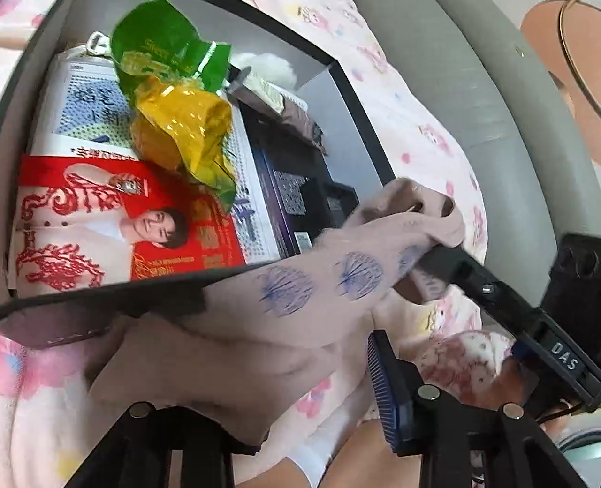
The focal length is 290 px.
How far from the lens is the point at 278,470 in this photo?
0.178 metres

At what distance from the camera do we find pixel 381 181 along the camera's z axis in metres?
0.288

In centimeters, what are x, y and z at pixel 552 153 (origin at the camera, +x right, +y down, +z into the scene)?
(67.3, -26.8, 53.2)

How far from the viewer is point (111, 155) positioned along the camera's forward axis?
141mm

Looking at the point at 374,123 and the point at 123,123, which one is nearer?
the point at 123,123

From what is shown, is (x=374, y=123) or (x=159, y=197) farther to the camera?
(x=374, y=123)

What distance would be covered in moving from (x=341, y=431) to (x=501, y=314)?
0.215 m

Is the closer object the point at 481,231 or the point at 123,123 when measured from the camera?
the point at 123,123

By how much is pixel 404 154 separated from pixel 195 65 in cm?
36.7

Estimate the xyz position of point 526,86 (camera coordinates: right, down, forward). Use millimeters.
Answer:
(627, -478, 545)

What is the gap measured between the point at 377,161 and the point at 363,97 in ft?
0.713

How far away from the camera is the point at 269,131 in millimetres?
263

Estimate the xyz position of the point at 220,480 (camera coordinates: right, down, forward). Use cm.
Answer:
(-2.0, 5.4, 4.8)

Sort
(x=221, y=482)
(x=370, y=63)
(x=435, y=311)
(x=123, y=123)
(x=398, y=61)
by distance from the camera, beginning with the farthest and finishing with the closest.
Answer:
(x=398, y=61) > (x=370, y=63) > (x=435, y=311) > (x=123, y=123) > (x=221, y=482)

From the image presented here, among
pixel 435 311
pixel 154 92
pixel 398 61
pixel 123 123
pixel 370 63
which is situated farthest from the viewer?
pixel 398 61

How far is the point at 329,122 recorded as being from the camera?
322 millimetres

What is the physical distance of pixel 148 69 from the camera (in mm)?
115

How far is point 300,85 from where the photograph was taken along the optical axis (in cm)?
31.7

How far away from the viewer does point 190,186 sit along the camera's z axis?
0.178 metres

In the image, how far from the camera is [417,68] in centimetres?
68.0

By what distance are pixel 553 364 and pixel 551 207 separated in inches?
29.52

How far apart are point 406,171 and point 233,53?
306 mm

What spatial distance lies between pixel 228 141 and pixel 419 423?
8.78 inches
